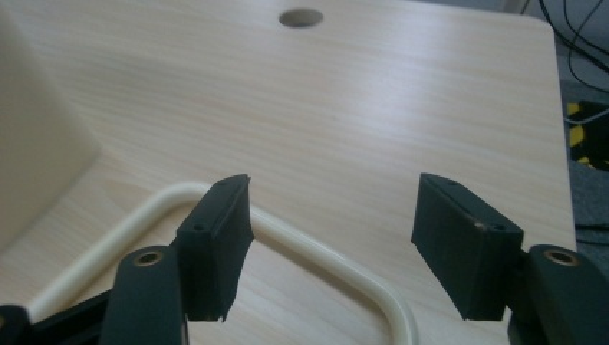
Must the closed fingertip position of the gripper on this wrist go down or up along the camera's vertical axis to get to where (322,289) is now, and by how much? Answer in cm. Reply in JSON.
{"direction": "down", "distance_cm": 5.3}

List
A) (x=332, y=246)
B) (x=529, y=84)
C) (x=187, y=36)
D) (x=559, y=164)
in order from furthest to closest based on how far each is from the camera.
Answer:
(x=187, y=36) → (x=529, y=84) → (x=559, y=164) → (x=332, y=246)

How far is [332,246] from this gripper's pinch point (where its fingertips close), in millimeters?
70

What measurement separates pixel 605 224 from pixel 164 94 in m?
1.190

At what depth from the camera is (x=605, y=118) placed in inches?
43.55

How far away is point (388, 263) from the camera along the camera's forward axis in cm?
16.6

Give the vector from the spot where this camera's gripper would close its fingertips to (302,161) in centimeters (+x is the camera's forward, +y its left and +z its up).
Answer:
(10.1, 1.0, 1.4)

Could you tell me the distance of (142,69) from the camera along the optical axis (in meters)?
0.294

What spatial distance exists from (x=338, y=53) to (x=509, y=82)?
150 millimetres

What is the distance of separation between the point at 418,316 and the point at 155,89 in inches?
10.41

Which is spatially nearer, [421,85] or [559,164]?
[559,164]

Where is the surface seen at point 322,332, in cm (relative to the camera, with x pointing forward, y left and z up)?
(14.7, -0.9, -7.5)

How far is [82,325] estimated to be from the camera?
6.2 centimetres

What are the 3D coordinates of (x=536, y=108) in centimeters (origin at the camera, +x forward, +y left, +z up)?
(23.8, -17.9, 4.9)

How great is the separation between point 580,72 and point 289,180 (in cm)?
169.2

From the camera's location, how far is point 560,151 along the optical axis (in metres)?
0.210

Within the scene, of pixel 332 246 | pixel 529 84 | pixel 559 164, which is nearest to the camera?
pixel 332 246

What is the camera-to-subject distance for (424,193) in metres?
0.095

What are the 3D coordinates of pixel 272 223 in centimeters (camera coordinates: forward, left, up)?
(18.2, 1.9, -2.9)

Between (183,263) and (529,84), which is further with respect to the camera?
(529,84)

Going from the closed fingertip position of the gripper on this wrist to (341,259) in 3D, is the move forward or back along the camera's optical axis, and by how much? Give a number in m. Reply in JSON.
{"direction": "forward", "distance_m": 0.053}

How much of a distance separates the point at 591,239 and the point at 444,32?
921 millimetres

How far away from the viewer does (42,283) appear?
0.167m

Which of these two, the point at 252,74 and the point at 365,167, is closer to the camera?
the point at 365,167

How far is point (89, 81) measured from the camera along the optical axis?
0.286m

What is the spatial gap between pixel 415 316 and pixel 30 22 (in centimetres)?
50.2

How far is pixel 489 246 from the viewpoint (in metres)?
0.069
